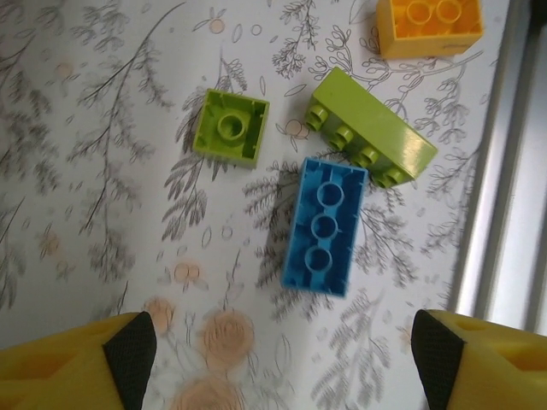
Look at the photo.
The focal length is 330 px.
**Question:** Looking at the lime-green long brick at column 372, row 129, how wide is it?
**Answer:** ~0.033 m

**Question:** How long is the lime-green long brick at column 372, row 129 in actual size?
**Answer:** ~0.063 m

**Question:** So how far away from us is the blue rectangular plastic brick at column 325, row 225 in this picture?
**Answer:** ~0.165 m

